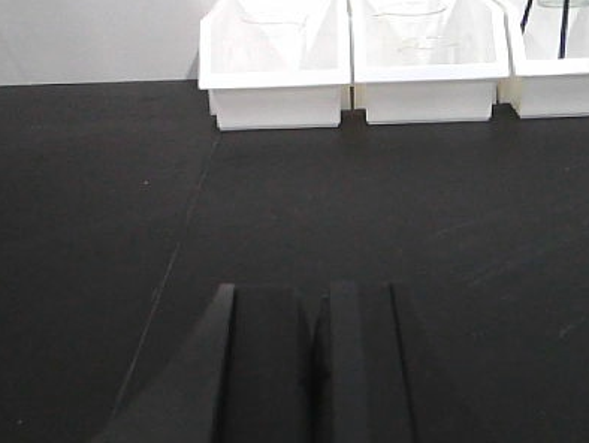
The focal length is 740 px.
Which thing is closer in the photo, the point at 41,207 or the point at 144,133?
the point at 41,207

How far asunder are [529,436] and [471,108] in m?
0.444

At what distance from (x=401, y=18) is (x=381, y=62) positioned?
5.9 centimetres

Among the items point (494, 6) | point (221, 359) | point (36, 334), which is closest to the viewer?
point (221, 359)

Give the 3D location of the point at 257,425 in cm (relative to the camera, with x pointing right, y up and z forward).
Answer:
(-0.4, -2.3, 8.8)

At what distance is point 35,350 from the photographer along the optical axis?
1.448 feet

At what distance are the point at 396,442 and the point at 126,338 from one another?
382mm

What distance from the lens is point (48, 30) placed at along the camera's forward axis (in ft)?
3.031

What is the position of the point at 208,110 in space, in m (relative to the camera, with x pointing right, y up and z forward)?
(-0.096, 0.125, 0.825)

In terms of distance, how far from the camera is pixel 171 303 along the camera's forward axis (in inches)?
18.78

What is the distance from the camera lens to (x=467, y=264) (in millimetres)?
496

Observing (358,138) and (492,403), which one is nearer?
(492,403)

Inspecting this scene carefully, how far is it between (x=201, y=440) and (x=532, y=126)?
694 millimetres

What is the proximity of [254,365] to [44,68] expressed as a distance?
36.74 inches

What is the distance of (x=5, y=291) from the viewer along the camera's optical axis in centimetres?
50.2

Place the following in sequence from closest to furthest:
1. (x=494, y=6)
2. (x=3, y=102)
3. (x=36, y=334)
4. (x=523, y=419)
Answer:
(x=523, y=419) < (x=36, y=334) < (x=494, y=6) < (x=3, y=102)

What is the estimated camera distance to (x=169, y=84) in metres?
0.920

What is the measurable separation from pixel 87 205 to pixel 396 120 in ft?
1.049

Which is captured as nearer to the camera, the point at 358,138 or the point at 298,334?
the point at 298,334

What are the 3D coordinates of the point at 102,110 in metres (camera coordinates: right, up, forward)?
(-0.220, 0.128, 0.846)

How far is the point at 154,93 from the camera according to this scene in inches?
35.03

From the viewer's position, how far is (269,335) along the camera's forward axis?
0.338 ft

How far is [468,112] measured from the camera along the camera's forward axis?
743 millimetres
